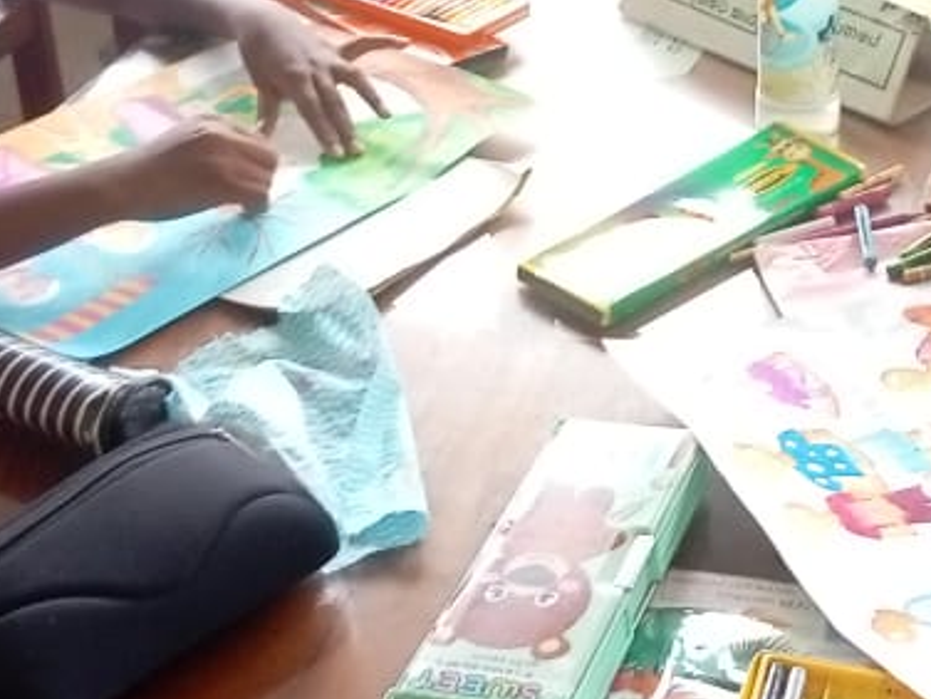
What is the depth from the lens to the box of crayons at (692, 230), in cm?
105.9
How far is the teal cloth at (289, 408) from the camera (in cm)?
90.2
